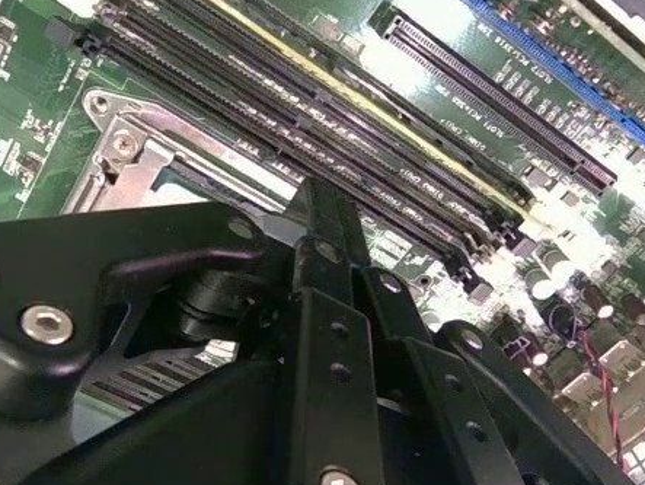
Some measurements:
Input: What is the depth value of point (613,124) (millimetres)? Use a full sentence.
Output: Along the camera's viewing axis, point (613,124) is 191 millimetres out.
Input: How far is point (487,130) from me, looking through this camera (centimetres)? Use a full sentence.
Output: The estimated depth of point (487,130) from the camera is 18.8 centimetres.
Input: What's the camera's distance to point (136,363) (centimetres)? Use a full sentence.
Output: The depth of point (136,363) is 10.4 centimetres.
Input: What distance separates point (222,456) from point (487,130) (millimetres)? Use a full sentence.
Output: The segment joining point (222,456) and point (487,130) has a length of 148 millimetres.
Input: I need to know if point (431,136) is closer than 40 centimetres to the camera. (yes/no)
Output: Yes
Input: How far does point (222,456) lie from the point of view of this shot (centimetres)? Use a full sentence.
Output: The estimated depth of point (222,456) from the camera is 7.1 centimetres.
